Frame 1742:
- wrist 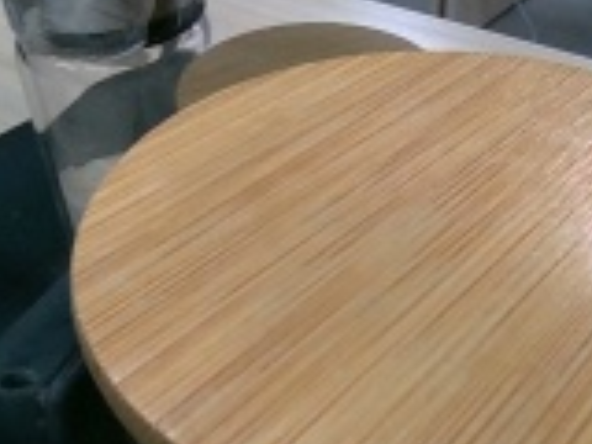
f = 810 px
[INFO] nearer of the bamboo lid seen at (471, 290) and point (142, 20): bamboo lid seen at (471, 290)
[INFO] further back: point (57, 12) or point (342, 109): point (57, 12)
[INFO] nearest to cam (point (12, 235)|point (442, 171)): point (442, 171)
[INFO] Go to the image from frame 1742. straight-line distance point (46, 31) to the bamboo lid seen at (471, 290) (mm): 193
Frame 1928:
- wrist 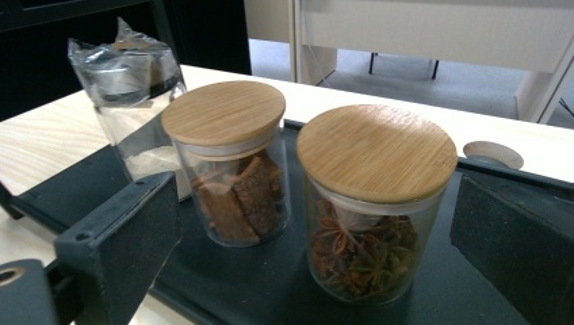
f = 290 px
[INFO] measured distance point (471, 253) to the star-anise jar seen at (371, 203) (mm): 35
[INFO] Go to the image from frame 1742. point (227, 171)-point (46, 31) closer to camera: point (227, 171)
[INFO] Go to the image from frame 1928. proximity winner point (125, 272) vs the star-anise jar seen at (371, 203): point (125, 272)
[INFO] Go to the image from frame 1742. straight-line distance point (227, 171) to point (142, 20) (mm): 165
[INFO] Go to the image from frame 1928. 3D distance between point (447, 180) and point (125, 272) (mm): 109
